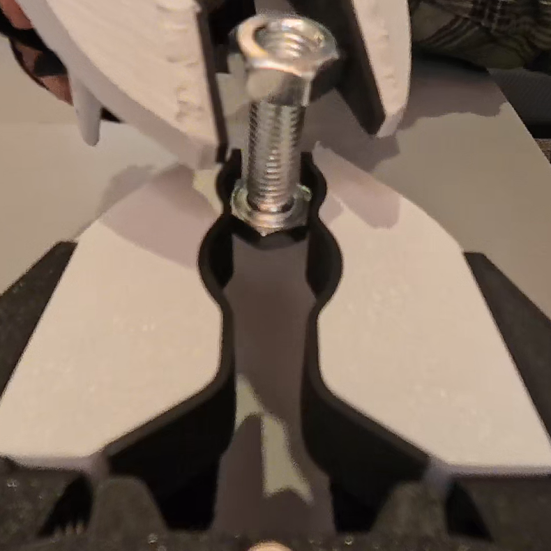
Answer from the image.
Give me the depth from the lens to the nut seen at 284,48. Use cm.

8.4 centimetres

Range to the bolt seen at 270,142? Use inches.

3.9 inches

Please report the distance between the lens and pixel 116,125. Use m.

0.294 metres

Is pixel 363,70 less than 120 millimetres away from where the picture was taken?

yes

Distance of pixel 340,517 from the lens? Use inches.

7.5 inches

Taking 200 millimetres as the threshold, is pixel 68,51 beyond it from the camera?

no

